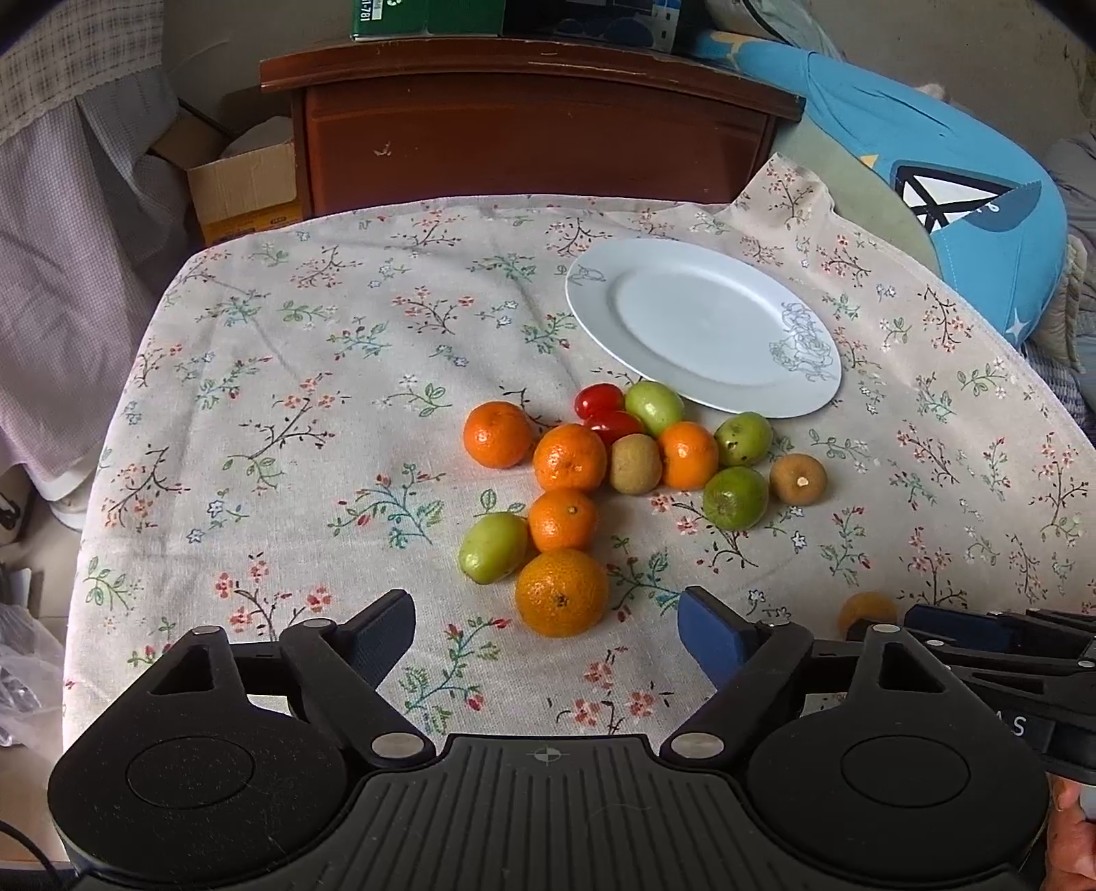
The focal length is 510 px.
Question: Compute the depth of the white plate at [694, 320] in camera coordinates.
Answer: 33.7 centimeters

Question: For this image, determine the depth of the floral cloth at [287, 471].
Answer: 22.4 centimeters

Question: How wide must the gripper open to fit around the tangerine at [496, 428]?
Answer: 3.2 centimeters

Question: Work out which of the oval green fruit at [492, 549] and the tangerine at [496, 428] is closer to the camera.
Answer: The oval green fruit

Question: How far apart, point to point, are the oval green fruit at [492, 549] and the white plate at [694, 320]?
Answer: 23.3 centimeters

